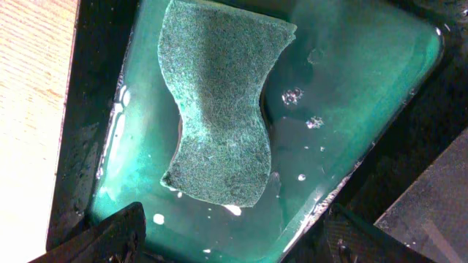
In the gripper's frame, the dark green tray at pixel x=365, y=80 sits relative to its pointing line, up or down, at 37 millimetres up.
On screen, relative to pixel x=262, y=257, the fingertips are higher.
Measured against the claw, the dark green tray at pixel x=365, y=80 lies right.
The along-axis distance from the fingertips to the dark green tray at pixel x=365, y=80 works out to 74 millimetres.
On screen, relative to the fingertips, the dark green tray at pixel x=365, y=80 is higher.
